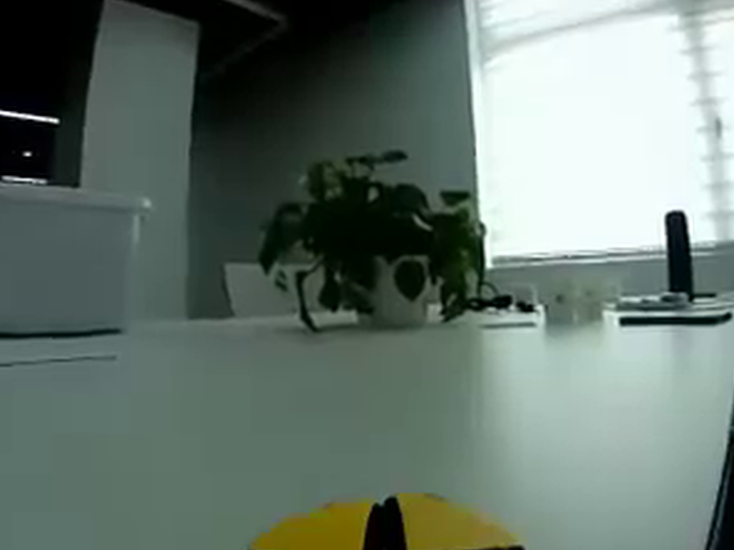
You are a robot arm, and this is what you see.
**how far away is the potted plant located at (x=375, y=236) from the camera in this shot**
It's roughly 91.1 centimeters from the lens.

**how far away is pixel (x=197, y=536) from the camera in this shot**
It's roughly 14.6 centimeters from the lens.

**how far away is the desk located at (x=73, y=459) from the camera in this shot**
It's roughly 20.9 centimeters from the lens.

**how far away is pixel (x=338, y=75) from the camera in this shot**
It's roughly 318.6 centimeters from the lens.

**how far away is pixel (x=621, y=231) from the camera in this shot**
It's roughly 211.9 centimeters from the lens.

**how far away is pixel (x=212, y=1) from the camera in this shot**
It's roughly 318.8 centimeters from the lens.

